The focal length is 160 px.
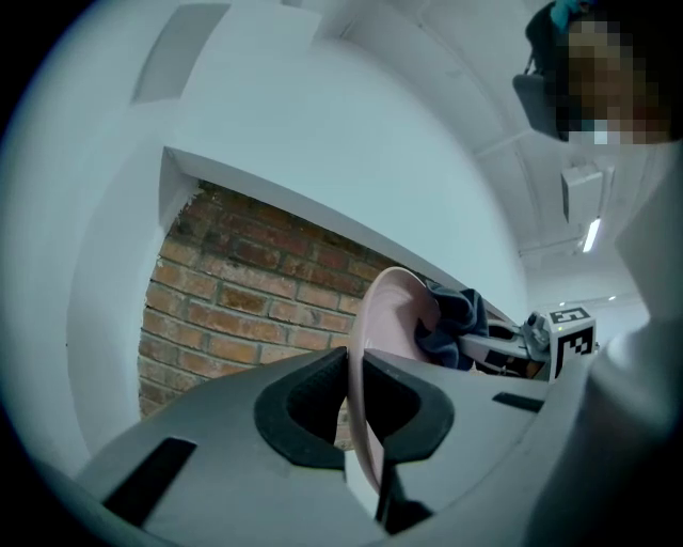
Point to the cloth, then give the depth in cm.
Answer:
(454,327), 17.6 cm

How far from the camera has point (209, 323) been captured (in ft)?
0.951

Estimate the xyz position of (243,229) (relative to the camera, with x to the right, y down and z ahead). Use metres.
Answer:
(-0.249, -0.108, 0.353)

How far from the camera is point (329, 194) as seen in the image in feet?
0.967

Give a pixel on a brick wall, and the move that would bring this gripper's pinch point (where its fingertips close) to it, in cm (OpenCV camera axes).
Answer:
(240,283), offset (-25.0, -2.9, 22.7)

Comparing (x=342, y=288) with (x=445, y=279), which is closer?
(x=342, y=288)

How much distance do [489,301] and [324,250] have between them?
0.929 metres

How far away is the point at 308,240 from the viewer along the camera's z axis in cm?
43.1

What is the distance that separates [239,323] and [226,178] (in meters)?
0.313

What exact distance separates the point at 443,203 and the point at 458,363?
1.785ft

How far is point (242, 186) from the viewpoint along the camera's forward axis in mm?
277

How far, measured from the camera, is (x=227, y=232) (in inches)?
13.13

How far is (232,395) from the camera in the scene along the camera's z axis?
1.87 inches

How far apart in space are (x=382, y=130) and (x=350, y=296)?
1.700 feet

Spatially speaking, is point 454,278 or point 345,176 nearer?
point 345,176

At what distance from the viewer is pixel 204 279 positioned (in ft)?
0.975

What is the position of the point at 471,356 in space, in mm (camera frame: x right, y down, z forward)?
(159, 105, 160)

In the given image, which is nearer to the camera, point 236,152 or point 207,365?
point 236,152

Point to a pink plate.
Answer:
(385,319)

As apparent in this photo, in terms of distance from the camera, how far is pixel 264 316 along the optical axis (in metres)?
0.352
